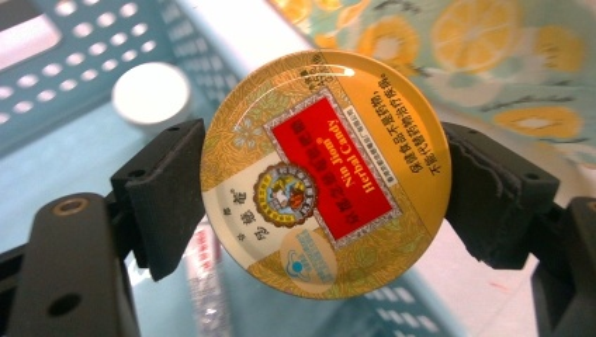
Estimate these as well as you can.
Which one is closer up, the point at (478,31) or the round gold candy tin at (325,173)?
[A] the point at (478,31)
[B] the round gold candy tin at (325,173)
[B] the round gold candy tin at (325,173)
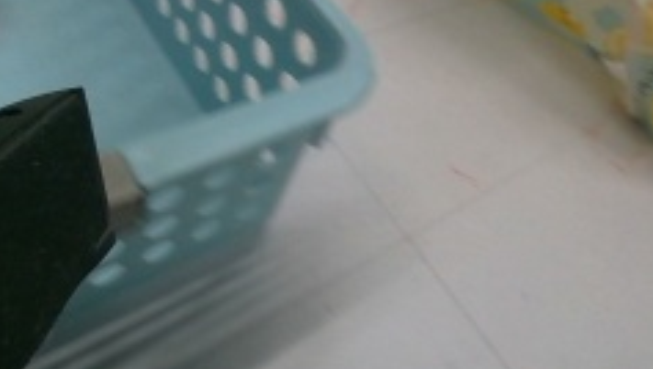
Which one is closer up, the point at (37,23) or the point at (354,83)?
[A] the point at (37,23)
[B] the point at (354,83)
[B] the point at (354,83)
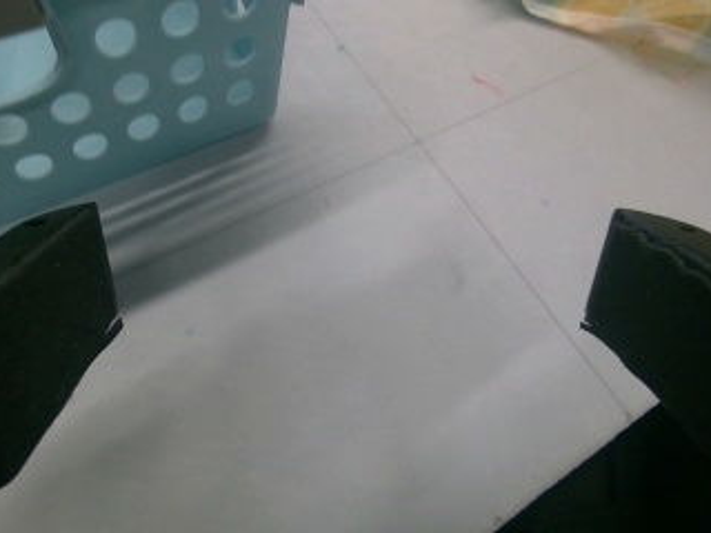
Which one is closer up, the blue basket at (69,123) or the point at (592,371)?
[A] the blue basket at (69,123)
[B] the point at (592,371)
[A] the blue basket at (69,123)
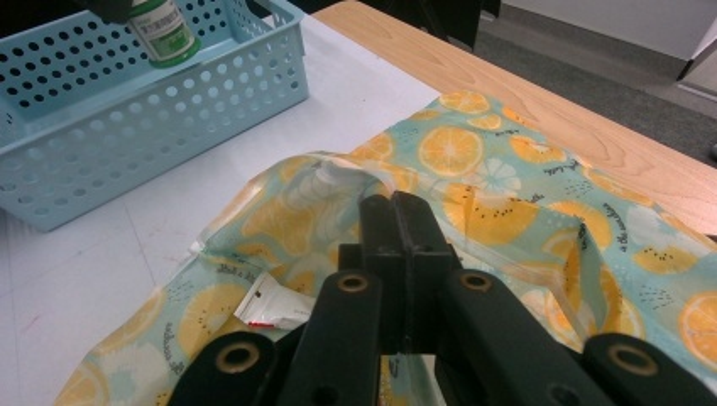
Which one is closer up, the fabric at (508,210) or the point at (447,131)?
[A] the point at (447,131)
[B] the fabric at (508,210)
[B] the fabric at (508,210)
